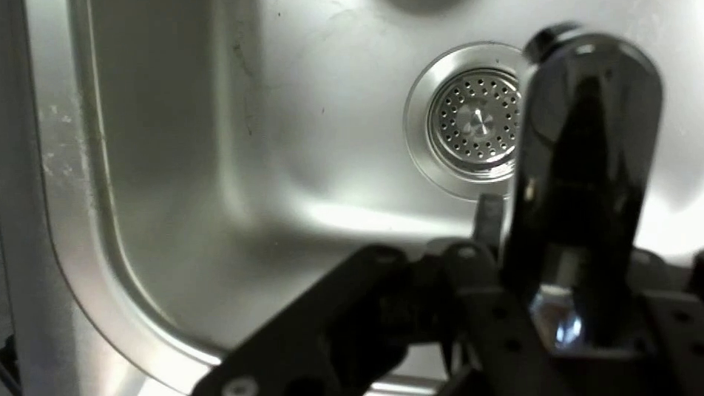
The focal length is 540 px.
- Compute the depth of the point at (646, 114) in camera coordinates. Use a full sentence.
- The range from the camera to the point at (646, 114) is 4.6 inches.
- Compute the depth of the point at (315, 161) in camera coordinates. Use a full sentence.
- The range from the camera to the point at (315, 161) is 17.0 inches.
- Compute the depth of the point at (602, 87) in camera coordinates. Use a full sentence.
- The range from the camera to the point at (602, 87) is 4.6 inches.
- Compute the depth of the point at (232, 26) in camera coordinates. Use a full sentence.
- The range from the camera to the point at (232, 26) is 15.4 inches.
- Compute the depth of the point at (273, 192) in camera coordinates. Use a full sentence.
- The range from the camera to the point at (273, 192) is 17.0 inches.
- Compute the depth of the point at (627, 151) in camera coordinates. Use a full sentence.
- The range from the camera to the point at (627, 151) is 4.7 inches.
